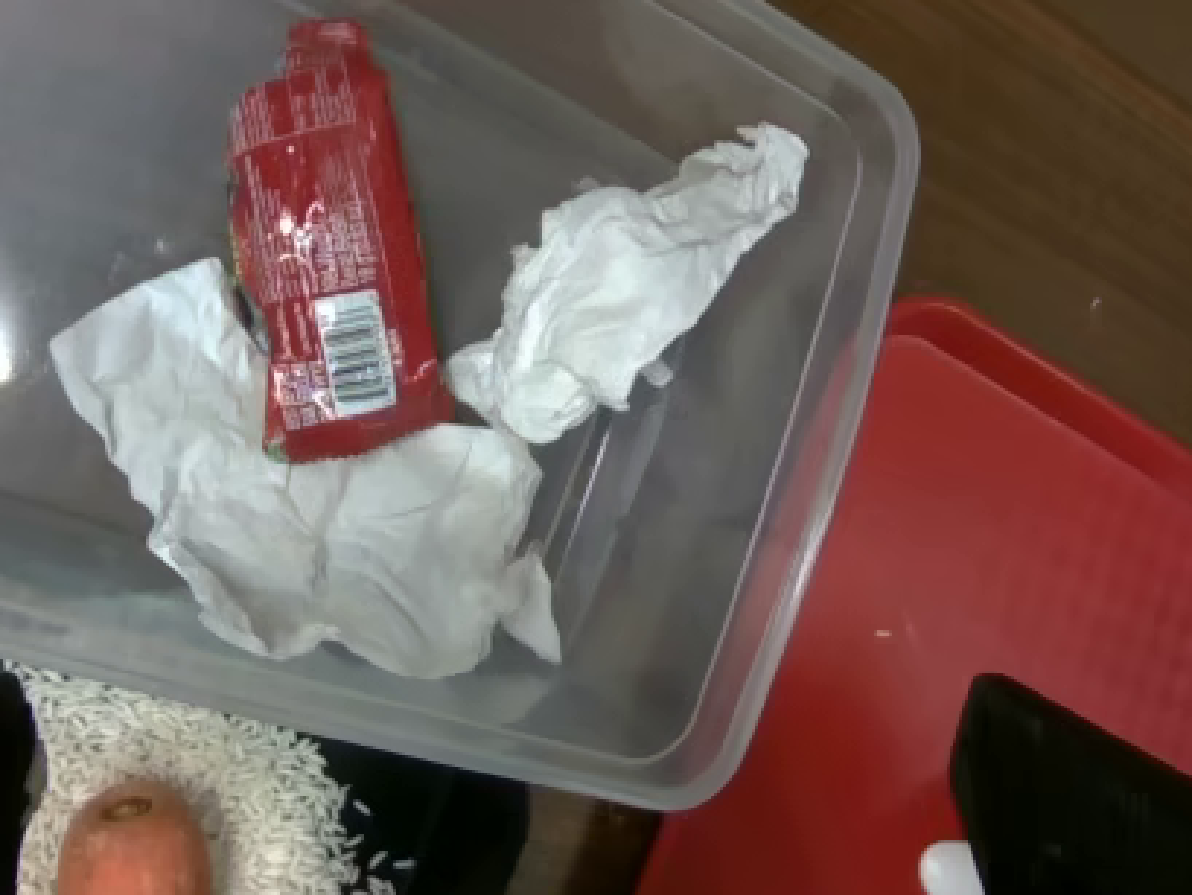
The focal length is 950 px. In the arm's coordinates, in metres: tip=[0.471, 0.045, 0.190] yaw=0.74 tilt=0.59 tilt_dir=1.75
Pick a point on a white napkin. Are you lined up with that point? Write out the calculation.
White napkin: pixel (348, 549)
Where the gripper would land: (285, 536)
Error right in the picture ≈ 0.017 m
Error up in the picture ≈ -0.005 m
Picture right, in the arm's axes = (cos(yaw), sin(yaw)) = (cos(0.74), sin(0.74)) = (0.738, 0.674)
Picture up, in the arm's axes = (-sin(yaw), cos(yaw)) = (-0.674, 0.738)
Move = error right * picture right + error up * picture up = 0.017 * (0.738, 0.674) + (-0.005) * (-0.674, 0.738) = (0.016, 0.008) m
Goal = tip + move = (0.471, 0.045) + (0.016, 0.008) = (0.487, 0.053) m
Length of the move = sqrt(0.016^2 + 0.008^2) = 0.018 m
Lined up (within 0.02 m)? 0.018 < 0.02, so yes
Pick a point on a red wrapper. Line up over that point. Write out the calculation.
Red wrapper: pixel (322, 225)
Where the gripper would land: (285, 536)
Error right in the picture ≈ 0.007 m
Error up in the picture ≈ 0.082 m
Picture right, in the arm's axes = (cos(yaw), sin(yaw)) = (cos(0.74), sin(0.74)) = (0.738, 0.674)
Picture up, in the arm's axes = (-sin(yaw), cos(yaw)) = (-0.674, 0.738)
Move = error right * picture right + error up * picture up = 0.007 * (0.738, 0.674) + 0.082 * (-0.674, 0.738) = (-0.050, 0.065) m
Goal = tip + move = (0.471, 0.045) + (-0.050, 0.065) = (0.421, 0.110) m
Length of the move = sqrt((-0.050)^2 + 0.065^2) = 0.082 m
Lined up already (within 0.02 m)? 0.082 >= 0.02, so no
